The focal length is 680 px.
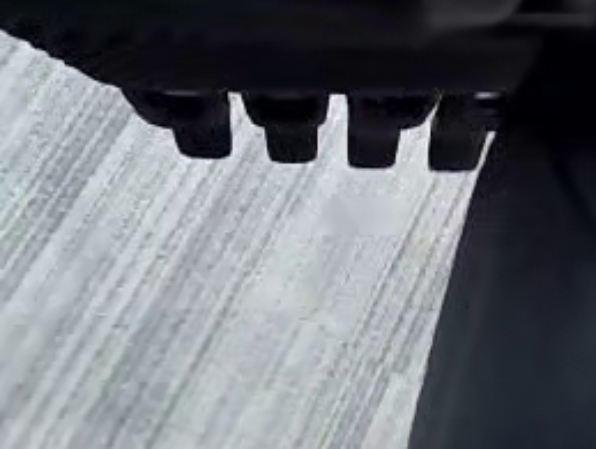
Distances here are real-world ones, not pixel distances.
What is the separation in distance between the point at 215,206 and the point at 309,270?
0.10 meters

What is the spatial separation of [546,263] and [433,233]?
1.728ft

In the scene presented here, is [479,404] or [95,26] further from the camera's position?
[479,404]

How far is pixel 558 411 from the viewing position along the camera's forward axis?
96mm

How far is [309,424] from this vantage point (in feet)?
1.81

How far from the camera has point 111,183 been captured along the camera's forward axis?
0.58 meters

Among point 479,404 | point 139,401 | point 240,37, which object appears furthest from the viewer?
point 139,401

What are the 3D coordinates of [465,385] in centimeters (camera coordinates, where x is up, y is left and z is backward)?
(-2.3, -2.4, -9.5)

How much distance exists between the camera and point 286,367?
0.56m

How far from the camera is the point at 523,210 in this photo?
0.260ft

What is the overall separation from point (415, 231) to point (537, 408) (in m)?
0.50

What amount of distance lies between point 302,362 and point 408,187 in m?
0.18

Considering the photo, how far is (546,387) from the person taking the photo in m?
0.10

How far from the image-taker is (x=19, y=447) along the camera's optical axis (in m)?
0.53

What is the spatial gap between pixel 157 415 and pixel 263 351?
0.313 ft

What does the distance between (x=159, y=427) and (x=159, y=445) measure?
0.01 m

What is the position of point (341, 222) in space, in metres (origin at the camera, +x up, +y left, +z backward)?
(0.002, -0.039, -0.599)

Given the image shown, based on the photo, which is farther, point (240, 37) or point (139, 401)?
point (139, 401)

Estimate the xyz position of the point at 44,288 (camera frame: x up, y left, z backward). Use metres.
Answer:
(-0.051, 0.197, -0.557)

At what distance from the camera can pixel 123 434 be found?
54.0 cm

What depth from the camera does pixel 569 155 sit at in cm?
7.2

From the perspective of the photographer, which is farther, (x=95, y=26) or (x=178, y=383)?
(x=178, y=383)

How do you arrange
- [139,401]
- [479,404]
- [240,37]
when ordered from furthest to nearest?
[139,401]
[479,404]
[240,37]
